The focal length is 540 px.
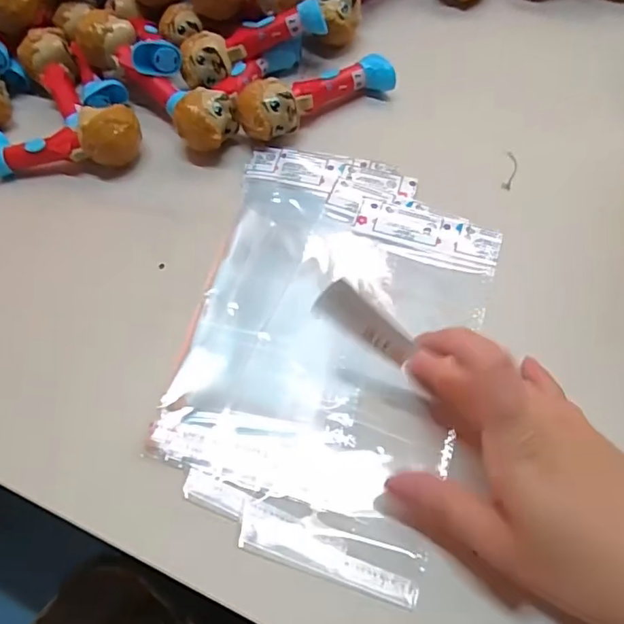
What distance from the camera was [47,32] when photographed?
47.2 cm

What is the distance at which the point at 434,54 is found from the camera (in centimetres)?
47.7

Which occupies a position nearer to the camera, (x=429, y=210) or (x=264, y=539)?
(x=264, y=539)

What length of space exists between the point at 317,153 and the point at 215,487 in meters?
0.254

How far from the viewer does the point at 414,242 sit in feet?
1.200

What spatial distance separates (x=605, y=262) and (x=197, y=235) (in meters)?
0.278

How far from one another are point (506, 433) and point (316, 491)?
11.0 centimetres

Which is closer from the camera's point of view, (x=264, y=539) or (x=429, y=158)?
(x=264, y=539)

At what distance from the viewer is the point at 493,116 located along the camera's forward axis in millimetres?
430

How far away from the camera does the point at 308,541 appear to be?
0.274 metres

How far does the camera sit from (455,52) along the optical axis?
47.7 cm

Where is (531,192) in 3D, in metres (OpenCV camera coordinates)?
(0.155, -0.085, 0.380)

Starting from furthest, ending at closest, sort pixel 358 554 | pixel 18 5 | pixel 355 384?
pixel 18 5, pixel 355 384, pixel 358 554

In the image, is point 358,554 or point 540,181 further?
point 540,181

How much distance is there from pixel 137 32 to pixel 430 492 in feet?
1.405

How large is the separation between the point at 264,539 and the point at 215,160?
11.32 inches

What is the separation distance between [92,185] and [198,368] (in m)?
0.198

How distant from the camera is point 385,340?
0.950 ft

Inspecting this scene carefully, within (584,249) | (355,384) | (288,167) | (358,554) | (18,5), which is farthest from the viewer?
(18,5)

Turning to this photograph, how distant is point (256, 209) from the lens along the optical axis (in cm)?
39.1

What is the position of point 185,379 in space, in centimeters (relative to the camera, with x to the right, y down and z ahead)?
(-7.6, 4.1, 32.6)

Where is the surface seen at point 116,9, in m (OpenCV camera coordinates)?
(-0.170, -0.264, 0.469)

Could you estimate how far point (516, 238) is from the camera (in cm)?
36.2
